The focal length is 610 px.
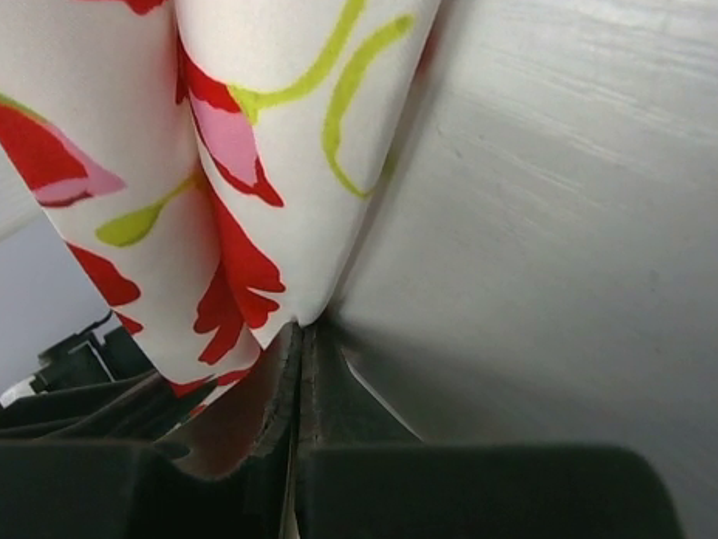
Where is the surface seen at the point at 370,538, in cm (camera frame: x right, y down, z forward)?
(0.1, 1.4, 3.1)

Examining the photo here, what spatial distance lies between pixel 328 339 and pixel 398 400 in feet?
0.072

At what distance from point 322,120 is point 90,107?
4.5 cm

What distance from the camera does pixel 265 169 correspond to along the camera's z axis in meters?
0.107

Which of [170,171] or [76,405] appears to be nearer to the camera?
[170,171]

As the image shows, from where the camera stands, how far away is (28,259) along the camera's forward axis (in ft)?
2.737

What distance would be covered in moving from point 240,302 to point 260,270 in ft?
0.095

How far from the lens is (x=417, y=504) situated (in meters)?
0.032

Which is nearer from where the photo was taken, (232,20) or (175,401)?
(232,20)

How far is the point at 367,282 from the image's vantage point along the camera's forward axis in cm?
12.0

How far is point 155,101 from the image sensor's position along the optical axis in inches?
4.42

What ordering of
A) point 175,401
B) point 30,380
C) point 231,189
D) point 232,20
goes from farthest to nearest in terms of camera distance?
point 30,380, point 175,401, point 231,189, point 232,20

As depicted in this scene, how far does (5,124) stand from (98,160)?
0.67 inches

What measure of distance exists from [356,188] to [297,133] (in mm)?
14

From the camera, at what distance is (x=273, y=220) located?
11.7 centimetres

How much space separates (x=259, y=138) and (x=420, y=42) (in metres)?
0.036

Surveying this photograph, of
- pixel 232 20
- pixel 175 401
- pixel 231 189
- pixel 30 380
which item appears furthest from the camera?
pixel 30 380

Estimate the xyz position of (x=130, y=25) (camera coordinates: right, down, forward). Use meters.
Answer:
(-0.038, -0.040, 0.098)

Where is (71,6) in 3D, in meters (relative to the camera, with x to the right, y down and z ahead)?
(-0.044, -0.041, 0.091)

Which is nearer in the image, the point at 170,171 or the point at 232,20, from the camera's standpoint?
the point at 232,20

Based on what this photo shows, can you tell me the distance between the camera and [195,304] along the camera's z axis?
0.166m

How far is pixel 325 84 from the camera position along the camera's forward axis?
8.7 centimetres

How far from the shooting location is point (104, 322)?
0.659 meters
